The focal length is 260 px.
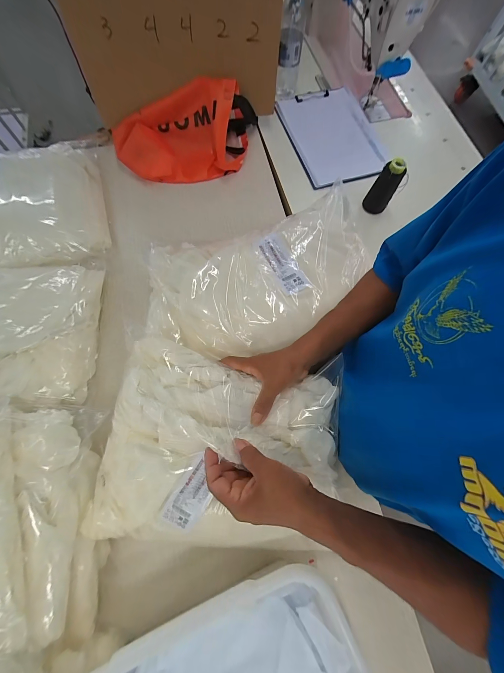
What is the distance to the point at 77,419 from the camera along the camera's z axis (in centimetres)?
41.9

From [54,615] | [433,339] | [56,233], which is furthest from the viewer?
[56,233]

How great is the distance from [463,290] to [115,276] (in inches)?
22.23

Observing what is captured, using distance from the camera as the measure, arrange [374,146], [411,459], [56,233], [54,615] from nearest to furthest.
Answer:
[411,459]
[54,615]
[56,233]
[374,146]

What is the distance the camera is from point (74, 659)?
1.089 ft

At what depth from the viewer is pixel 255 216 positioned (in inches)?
23.67

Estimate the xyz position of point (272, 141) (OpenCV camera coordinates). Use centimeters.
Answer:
(5.0, -48.2, 65.2)

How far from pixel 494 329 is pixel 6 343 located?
0.609 metres

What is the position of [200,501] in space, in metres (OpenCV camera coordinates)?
(-0.072, 0.228, 0.366)

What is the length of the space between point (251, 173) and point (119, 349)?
497 mm

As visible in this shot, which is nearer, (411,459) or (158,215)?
(411,459)

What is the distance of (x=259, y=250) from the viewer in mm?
482

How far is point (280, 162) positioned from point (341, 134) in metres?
0.175

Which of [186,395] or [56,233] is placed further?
[56,233]

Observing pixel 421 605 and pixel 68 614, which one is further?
pixel 68 614

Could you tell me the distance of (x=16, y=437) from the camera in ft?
1.243

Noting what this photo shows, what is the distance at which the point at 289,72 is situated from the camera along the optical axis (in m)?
0.643

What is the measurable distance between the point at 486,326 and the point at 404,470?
0.168 m

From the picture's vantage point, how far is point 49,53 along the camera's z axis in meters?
1.158

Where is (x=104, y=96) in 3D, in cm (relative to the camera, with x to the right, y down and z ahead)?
(-31.8, -51.7, 56.8)

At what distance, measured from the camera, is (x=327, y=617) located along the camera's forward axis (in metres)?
0.316

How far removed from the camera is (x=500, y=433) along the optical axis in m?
0.170

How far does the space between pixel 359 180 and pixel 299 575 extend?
75.0 centimetres
